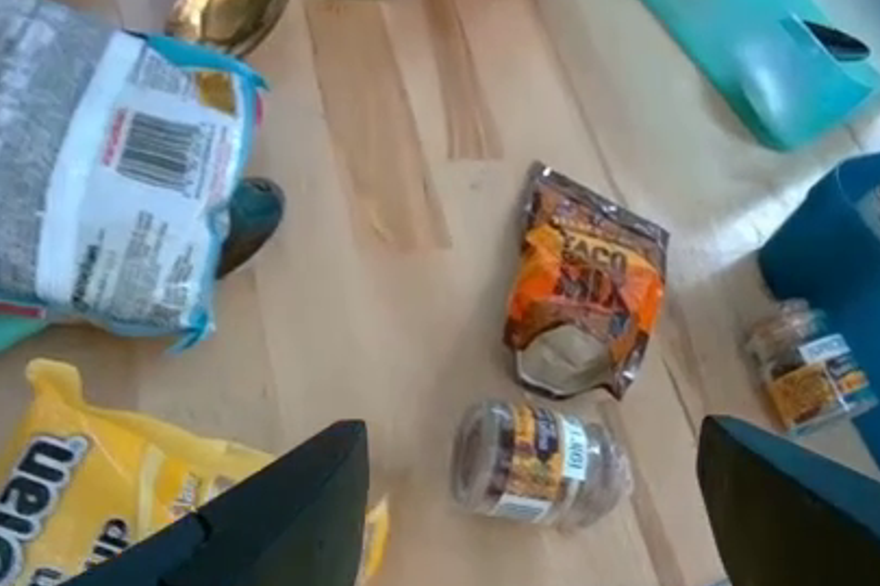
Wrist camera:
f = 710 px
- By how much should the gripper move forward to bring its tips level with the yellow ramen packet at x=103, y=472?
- I'd say 6.9 cm.
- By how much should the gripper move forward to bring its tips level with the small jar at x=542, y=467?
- I'd say 11.4 cm.
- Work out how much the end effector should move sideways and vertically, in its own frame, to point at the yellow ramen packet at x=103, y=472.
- It's 11.3 cm left and 4.6 cm down.
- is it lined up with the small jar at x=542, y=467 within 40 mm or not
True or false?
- False.
